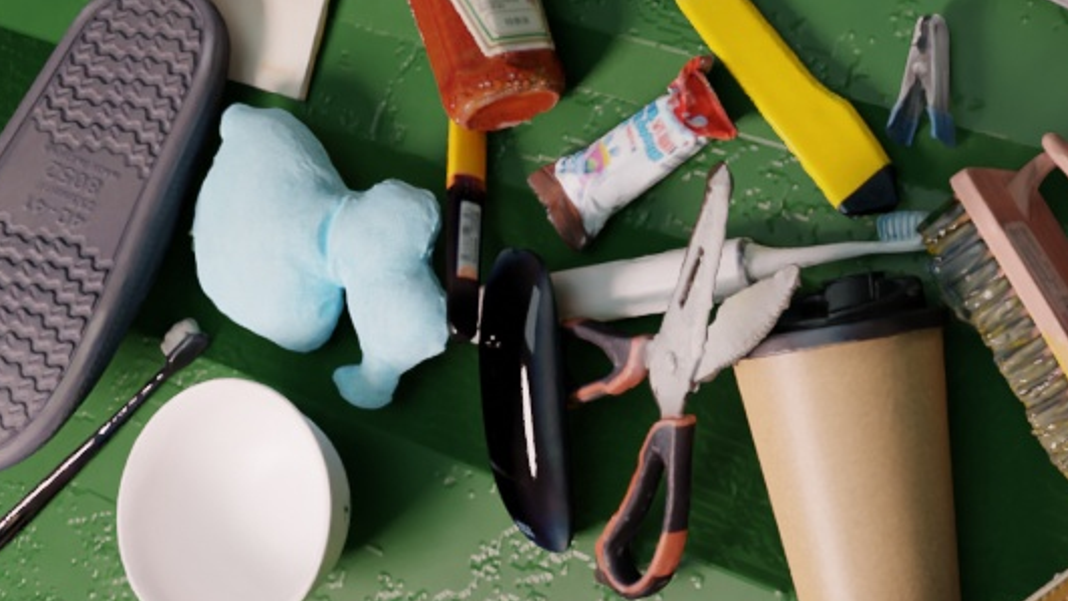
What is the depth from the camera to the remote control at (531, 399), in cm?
80.4
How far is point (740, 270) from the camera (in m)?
0.789
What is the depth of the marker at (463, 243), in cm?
84.4
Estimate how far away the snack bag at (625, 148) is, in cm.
82.4
